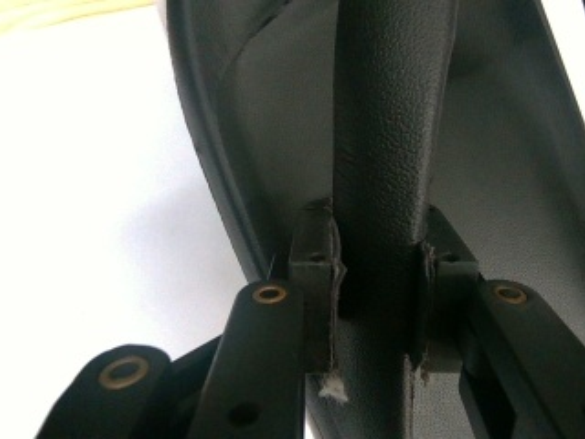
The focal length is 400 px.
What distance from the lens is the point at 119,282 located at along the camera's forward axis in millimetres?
296

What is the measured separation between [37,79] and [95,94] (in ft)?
0.13

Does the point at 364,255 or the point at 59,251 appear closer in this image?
the point at 364,255

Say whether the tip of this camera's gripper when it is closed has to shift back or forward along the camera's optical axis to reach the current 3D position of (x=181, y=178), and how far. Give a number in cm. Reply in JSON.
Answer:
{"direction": "forward", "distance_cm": 19.4}

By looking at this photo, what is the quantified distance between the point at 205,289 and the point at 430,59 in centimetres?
25.6

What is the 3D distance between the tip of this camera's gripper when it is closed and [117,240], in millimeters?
236

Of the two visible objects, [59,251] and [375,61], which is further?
[59,251]

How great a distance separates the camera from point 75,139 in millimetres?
303

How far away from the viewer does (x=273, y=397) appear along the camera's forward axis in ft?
0.17

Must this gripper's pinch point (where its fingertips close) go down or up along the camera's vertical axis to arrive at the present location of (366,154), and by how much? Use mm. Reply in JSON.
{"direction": "up", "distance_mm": 21}

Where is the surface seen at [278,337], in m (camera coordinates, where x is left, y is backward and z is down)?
(0.002, -0.063, 0.018)

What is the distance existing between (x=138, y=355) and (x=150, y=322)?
0.25 meters

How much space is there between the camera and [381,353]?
87 millimetres

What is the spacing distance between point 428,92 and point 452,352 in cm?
5.4

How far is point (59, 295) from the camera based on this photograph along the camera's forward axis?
292mm

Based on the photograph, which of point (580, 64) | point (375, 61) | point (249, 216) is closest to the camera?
point (375, 61)

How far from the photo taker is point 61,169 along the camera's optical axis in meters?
0.30

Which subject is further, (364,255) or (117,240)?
(117,240)

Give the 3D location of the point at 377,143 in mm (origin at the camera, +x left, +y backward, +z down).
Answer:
(-17, -79, -15)

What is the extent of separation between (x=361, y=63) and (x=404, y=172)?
2.3cm

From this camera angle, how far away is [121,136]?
0.31 metres

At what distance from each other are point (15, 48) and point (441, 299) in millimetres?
353

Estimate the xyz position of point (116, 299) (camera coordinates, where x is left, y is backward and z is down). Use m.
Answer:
(0.125, -0.294, 0.057)

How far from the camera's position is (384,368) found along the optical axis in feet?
0.29

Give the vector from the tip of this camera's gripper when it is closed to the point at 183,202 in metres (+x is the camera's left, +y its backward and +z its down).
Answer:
(0.100, -0.193, -0.021)

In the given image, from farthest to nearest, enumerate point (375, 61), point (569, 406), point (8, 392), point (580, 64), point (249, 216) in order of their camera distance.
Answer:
point (580, 64) > point (8, 392) > point (249, 216) > point (375, 61) > point (569, 406)

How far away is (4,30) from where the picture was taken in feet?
1.00
